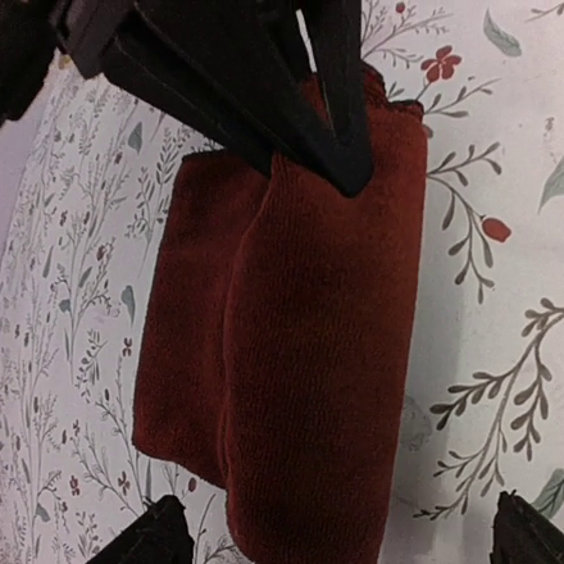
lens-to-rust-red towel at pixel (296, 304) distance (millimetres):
110
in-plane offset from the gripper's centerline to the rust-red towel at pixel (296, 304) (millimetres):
left 11, up 39
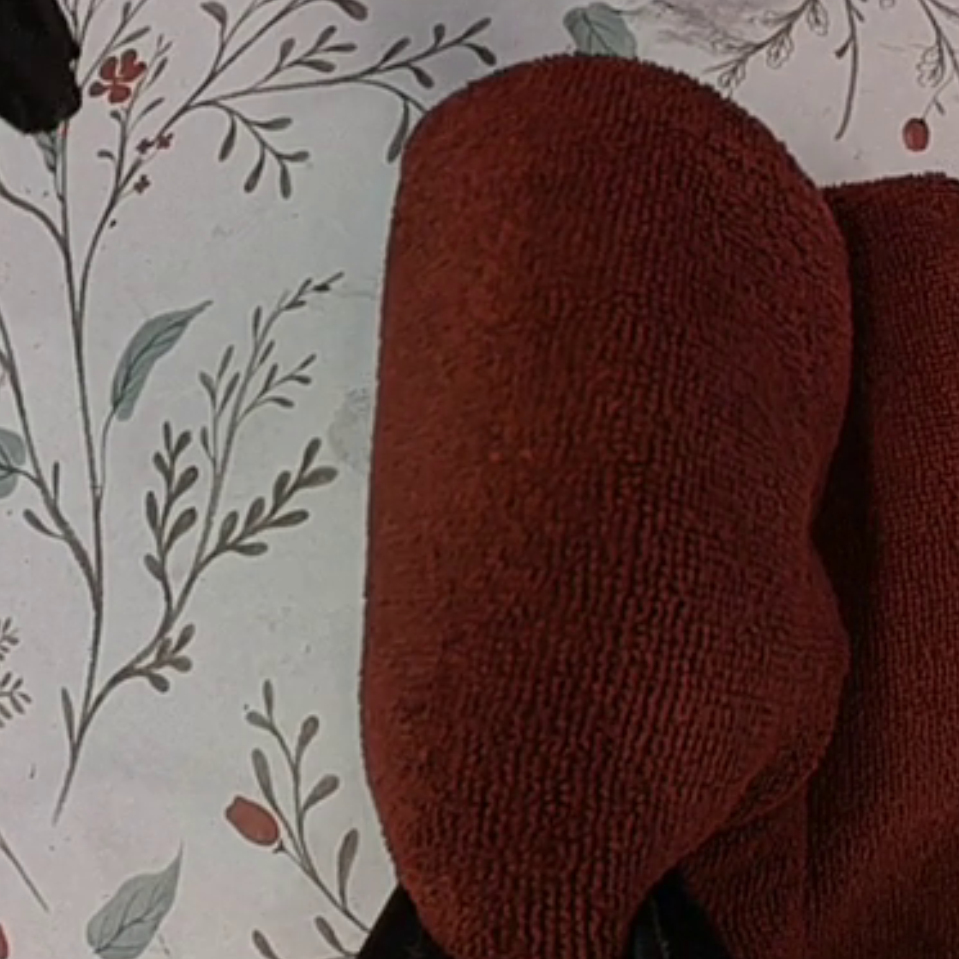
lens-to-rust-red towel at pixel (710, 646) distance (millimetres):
81
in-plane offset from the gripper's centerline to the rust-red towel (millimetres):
right 16, up 34
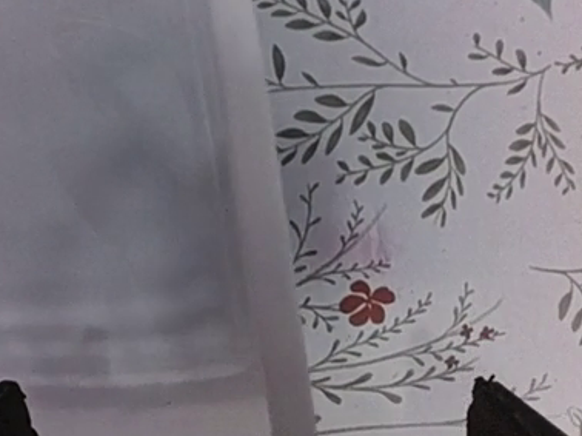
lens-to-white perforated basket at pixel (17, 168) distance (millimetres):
152
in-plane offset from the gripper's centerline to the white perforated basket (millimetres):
left 72, up 17
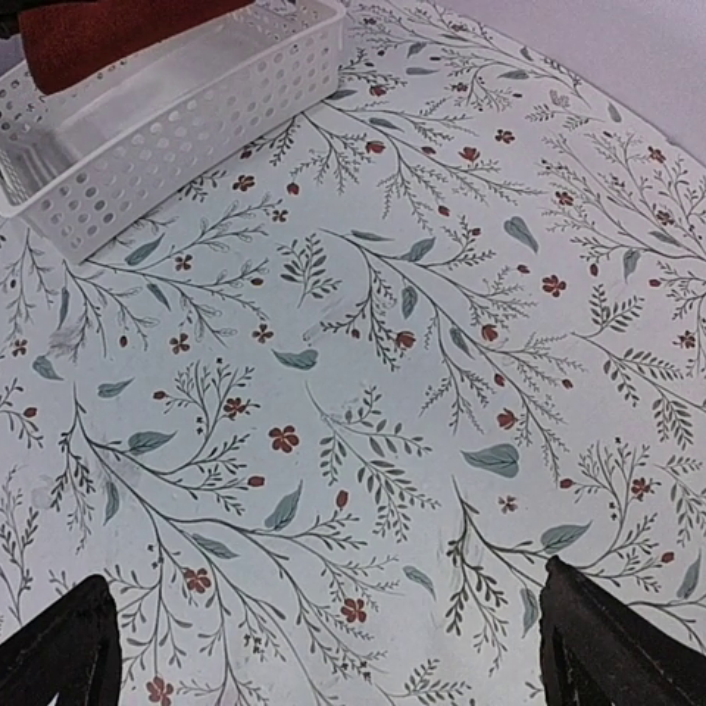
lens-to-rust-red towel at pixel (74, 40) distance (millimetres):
230
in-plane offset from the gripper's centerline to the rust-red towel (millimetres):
left 146, up 153
